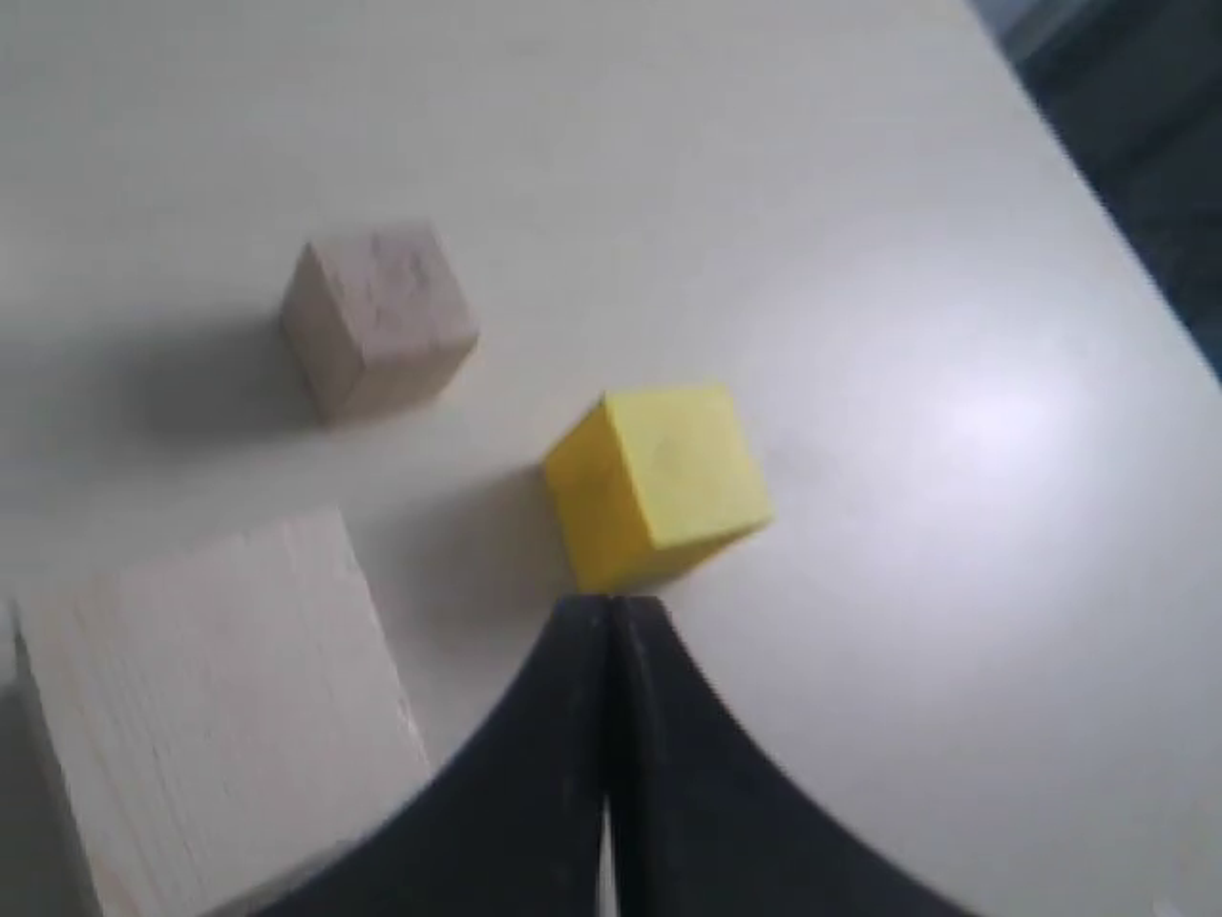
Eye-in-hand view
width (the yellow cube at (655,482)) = 8.2 cm.
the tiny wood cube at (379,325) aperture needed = 6.7 cm.
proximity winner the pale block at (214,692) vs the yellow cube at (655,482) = The pale block.
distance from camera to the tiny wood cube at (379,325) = 33.3 cm.
